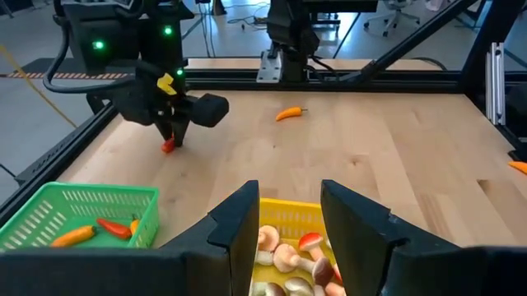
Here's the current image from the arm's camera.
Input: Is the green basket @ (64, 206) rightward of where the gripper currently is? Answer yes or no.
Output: no
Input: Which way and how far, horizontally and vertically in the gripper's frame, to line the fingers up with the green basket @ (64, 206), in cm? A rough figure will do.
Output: left 27 cm; down 13 cm
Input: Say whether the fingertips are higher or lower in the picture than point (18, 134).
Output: lower
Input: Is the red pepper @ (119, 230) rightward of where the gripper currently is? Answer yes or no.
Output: no
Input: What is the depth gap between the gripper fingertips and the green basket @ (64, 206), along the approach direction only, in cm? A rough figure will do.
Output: 20 cm
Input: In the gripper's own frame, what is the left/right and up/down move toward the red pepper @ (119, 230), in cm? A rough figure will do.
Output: left 19 cm; down 14 cm
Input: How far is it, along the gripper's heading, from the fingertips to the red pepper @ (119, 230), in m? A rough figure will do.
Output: 0.17 m
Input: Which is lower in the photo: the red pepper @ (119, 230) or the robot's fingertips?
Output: the red pepper @ (119, 230)
